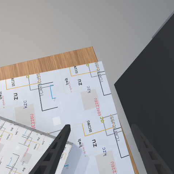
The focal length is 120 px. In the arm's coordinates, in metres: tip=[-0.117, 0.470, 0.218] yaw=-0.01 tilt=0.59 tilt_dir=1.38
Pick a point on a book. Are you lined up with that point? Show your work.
Book: at (4, 148)
Spot straight below the gripper: (92, 121)
Error right in the picture ~ -0.180 m
Error up in the picture ~ -0.051 m
Picture right, in the arm's axes = (cos(yaw), sin(yaw)) = (cos(-0.01), sin(-0.01)) = (1.000, -0.010)
Picture up, in the arm's axes = (-sin(yaw), cos(yaw)) = (0.010, 1.000)
Move = error right * picture right + error up * picture up = -0.180 * (1.000, -0.010) + (-0.051) * (0.010, 1.000) = (-0.181, -0.049) m
New position = tip + move = (-0.117, 0.470) + (-0.181, -0.049) = (-0.298, 0.421) m
Distance to move = sqrt((-0.181)**2 + (-0.049)**2) = 0.188 m
Lined up (within 0.02 m)? 0.188 >= 0.02, so no
